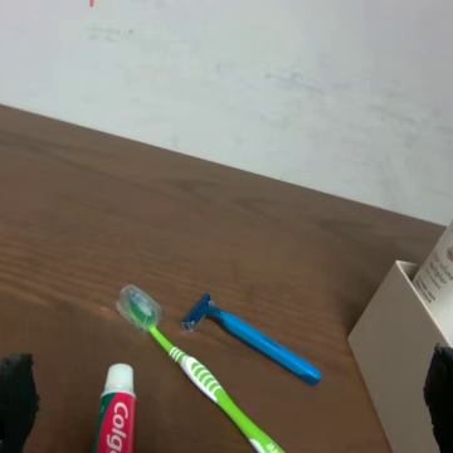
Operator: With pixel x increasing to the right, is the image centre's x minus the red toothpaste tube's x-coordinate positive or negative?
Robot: positive
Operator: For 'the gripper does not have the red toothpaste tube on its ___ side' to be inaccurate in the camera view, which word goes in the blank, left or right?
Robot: left
